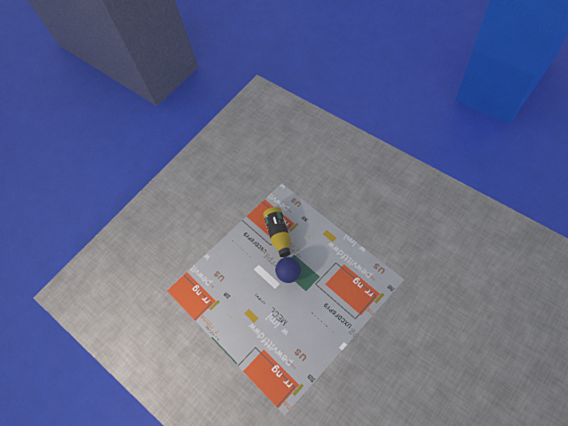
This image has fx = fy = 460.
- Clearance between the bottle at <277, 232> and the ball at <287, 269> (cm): 1.3 cm
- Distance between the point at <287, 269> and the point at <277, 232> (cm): 11.1 cm
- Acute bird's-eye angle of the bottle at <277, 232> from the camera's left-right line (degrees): 74°
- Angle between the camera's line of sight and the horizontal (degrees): 62°
